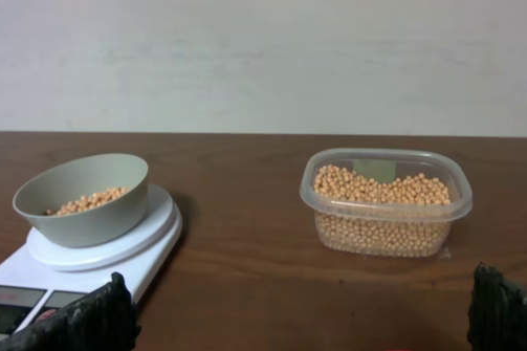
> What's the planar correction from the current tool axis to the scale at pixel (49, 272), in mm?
Left: 231 mm / down: 134 mm
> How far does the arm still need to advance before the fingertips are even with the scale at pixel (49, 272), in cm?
Roughly 18.0 cm
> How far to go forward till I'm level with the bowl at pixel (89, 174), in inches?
Roughly 10.8 in
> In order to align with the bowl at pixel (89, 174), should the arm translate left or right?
Left
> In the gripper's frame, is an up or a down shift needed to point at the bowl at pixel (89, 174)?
Down
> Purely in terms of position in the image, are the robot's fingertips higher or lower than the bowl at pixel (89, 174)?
Lower
